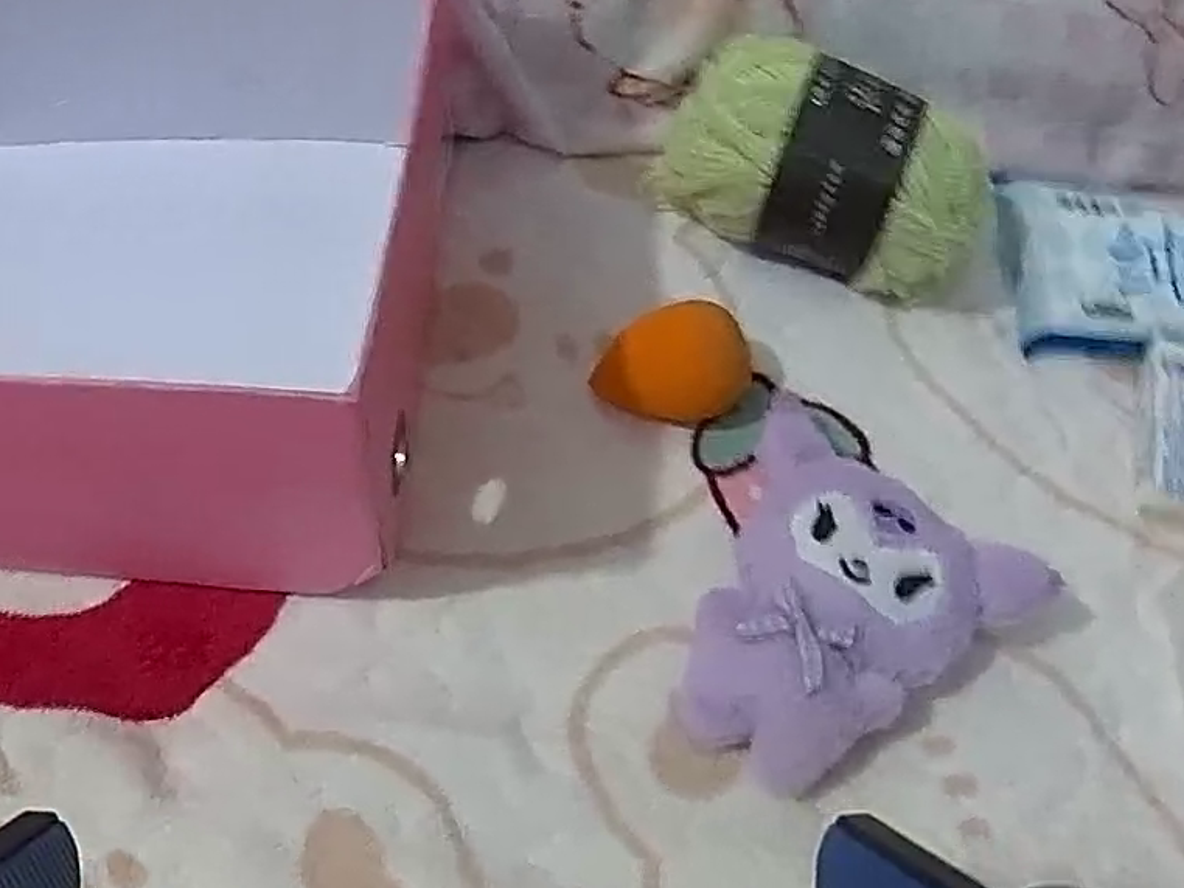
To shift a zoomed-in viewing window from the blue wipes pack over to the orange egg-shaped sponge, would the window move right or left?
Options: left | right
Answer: left
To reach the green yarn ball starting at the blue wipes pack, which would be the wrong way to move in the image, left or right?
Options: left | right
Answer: right
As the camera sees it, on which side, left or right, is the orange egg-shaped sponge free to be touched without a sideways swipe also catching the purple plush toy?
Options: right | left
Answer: left
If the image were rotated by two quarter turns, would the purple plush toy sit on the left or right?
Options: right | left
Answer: left
